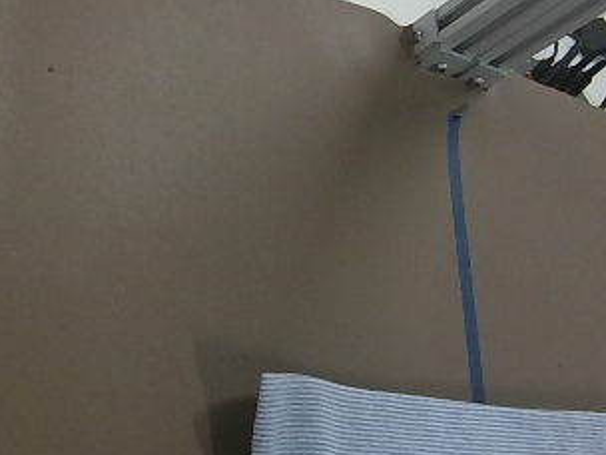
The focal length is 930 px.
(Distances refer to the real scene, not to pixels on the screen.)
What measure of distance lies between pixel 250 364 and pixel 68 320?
0.099 meters

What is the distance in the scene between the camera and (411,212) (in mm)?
577

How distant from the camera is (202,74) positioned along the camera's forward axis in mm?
516

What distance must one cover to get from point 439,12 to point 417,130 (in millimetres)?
79

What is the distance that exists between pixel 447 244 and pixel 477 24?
0.138 metres

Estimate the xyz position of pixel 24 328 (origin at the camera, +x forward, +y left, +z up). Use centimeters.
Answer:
(40.2, 12.3, -4.5)

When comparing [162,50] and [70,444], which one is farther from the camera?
[162,50]

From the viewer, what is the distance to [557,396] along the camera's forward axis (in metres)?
0.597

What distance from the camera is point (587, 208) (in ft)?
2.244

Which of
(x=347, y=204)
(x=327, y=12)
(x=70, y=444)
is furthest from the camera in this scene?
(x=327, y=12)

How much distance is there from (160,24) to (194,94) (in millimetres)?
45

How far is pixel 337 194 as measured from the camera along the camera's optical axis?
0.546m

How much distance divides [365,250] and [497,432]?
0.411 ft

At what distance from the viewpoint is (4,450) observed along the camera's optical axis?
1.247 ft

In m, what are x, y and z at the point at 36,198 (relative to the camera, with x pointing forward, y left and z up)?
(0.427, 0.125, 0.013)

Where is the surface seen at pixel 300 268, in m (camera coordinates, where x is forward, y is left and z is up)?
(0.509, 0.002, -0.022)

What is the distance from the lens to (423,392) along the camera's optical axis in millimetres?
532

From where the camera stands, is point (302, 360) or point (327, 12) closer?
point (302, 360)

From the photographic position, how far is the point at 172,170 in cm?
48.1

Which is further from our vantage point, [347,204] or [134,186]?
[347,204]

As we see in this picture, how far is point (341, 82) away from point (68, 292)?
0.784 feet

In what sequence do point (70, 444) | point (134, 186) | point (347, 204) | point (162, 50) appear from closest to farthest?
point (70, 444) → point (134, 186) → point (162, 50) → point (347, 204)

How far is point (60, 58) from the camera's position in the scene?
0.462 meters
